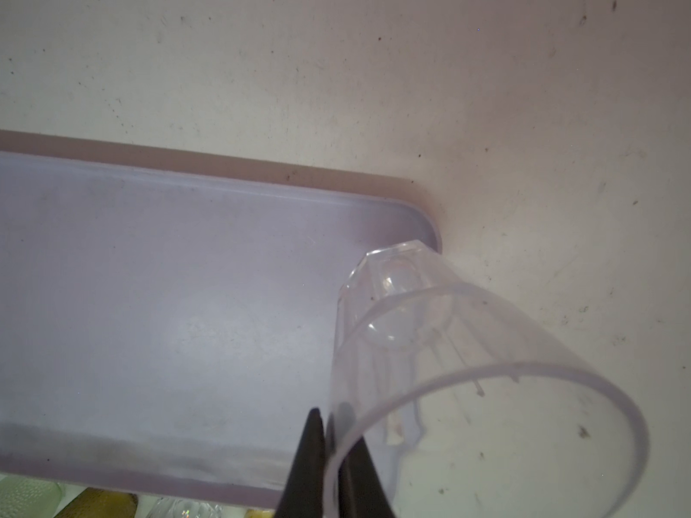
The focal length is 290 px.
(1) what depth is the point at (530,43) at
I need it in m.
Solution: 0.179 meters, roughly.
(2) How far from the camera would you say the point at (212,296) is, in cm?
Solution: Roughly 21.3 centimeters.
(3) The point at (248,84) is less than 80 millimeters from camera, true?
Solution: No.
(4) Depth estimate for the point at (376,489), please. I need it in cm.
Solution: Roughly 6.3 centimeters from the viewpoint.
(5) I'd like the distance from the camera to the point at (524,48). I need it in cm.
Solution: 18.0 centimeters.
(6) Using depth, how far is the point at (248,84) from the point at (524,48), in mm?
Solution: Estimated: 169 millimeters.
